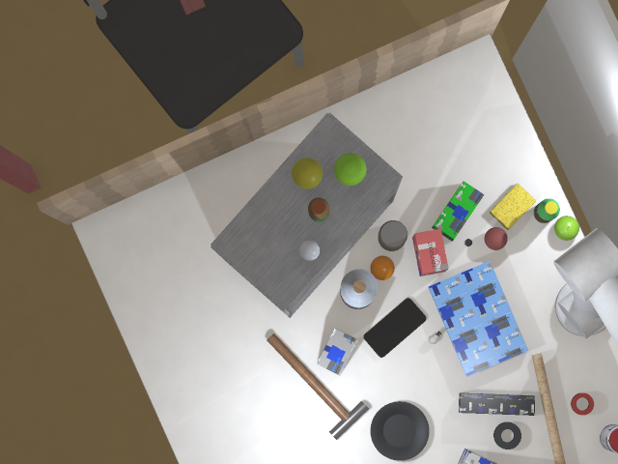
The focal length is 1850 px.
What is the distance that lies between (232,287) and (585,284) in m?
0.988

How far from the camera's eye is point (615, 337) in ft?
13.201

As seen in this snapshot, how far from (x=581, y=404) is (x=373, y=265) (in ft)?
2.016

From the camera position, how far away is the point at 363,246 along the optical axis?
4.555m

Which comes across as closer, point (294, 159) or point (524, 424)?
point (294, 159)

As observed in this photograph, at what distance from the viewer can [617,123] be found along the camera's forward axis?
4.445 m

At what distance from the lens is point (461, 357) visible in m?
4.504

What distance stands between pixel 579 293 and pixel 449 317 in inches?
23.23

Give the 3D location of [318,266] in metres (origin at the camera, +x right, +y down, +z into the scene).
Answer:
(0.020, 0.073, 3.934)

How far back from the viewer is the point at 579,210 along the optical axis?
18.006 ft

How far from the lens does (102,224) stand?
4567mm

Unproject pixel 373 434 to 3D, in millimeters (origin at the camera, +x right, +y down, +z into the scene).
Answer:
(157, 494, 4508)

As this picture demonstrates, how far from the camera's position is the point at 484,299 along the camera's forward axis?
451.3 centimetres

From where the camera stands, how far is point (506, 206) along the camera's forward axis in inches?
178.46

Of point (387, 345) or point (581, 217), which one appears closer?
point (387, 345)

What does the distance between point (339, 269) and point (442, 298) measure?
0.867 feet

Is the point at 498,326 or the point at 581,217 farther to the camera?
the point at 581,217
